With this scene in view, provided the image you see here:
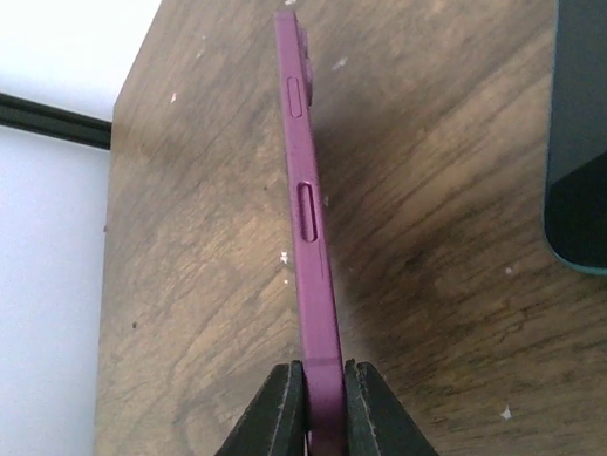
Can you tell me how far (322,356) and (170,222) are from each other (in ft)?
0.926

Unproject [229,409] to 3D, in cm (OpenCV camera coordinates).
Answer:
(-3.7, 9.0, 22.9)

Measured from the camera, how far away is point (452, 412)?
4.90 inches

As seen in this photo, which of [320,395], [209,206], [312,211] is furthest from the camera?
[209,206]

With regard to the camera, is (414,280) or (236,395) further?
(236,395)

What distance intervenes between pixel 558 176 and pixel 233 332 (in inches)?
6.95

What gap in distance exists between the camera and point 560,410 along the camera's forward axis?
0.101 m

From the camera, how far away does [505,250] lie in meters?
0.118

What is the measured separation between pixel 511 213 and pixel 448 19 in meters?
0.071

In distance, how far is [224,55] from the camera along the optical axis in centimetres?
30.9

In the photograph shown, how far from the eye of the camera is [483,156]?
5.06 inches

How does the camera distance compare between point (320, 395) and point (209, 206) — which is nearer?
point (320, 395)

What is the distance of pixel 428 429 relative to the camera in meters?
0.130

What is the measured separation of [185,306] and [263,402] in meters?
0.234

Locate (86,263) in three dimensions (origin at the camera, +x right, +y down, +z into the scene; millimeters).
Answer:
(-264, 43, 566)

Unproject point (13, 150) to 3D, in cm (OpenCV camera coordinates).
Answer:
(-36.1, -9.6, 58.1)

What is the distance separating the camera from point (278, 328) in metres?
0.204

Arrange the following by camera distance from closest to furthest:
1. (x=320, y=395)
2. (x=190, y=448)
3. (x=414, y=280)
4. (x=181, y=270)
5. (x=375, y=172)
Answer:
(x=320, y=395)
(x=414, y=280)
(x=375, y=172)
(x=190, y=448)
(x=181, y=270)

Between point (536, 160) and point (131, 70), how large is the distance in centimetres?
54.3

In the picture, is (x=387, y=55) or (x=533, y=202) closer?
(x=533, y=202)

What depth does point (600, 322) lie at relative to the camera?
9.7cm

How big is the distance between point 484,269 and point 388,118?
0.222 feet

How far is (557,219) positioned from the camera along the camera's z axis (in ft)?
0.332
